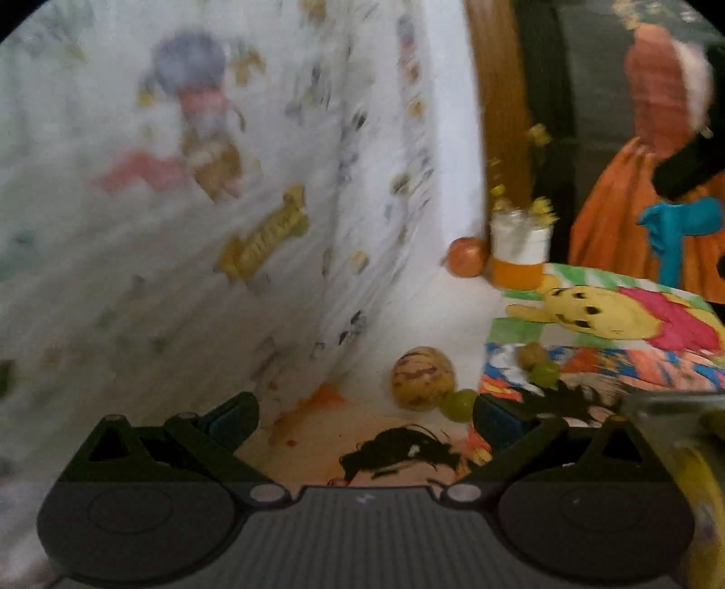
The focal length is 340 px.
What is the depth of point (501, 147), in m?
0.46
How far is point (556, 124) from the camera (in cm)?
55.4
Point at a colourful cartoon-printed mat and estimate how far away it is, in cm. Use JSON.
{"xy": [635, 358], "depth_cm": 26.1}
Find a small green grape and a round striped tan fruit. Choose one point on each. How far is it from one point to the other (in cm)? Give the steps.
Small green grape: pixel (459, 404), depth ≈ 25.0 cm
Round striped tan fruit: pixel (422, 378), depth ≈ 24.7 cm
Gap across the image ≈ 3.8 cm
Depth gap = 25.0 − 24.7 = 0.3 cm
Total distance = √(gap across the image² + depth gap²) = √(3.8² + 0.3²) = 3.8 cm
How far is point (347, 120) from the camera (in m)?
0.25
